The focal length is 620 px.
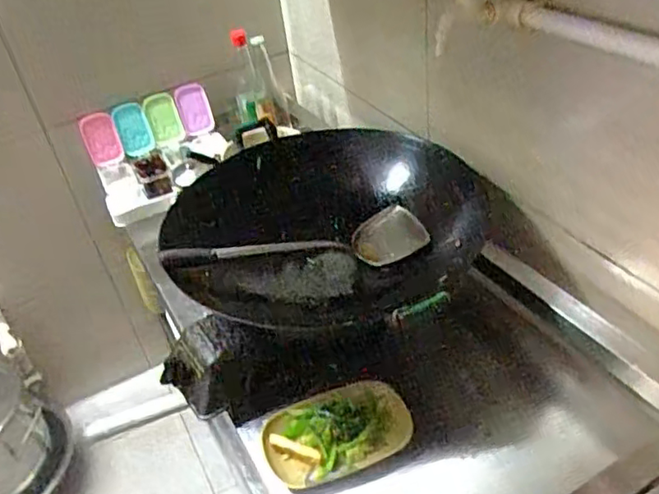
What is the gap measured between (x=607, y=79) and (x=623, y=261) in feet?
0.922

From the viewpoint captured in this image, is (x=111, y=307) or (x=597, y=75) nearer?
(x=597, y=75)

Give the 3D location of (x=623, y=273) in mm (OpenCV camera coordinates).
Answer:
(382, 35, 812)

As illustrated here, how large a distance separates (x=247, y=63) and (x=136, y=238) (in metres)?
0.608

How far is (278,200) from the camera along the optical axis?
120.4 centimetres

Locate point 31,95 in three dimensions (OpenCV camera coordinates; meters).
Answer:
(-0.714, -0.363, 1.494)

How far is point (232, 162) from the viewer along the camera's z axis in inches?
46.46

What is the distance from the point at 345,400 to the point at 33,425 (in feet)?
3.493

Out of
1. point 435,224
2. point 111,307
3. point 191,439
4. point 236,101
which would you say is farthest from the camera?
point 111,307

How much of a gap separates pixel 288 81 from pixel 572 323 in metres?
1.152

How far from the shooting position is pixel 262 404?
0.928 meters

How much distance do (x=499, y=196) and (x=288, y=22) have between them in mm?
759

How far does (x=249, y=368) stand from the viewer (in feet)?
3.064

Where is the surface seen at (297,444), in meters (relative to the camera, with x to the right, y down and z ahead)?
(-0.043, 0.265, 0.835)

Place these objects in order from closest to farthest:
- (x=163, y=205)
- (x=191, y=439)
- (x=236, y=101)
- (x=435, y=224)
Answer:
(x=435, y=224) < (x=163, y=205) < (x=236, y=101) < (x=191, y=439)

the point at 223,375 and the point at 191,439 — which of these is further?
the point at 191,439

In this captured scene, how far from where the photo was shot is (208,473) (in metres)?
1.667

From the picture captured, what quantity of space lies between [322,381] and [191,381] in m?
0.193

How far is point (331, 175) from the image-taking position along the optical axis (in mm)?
1169

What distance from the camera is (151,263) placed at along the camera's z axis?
1.375 metres

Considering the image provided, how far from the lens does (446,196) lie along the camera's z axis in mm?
1073

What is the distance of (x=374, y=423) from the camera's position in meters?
0.855

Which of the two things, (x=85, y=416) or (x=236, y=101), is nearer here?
(x=236, y=101)
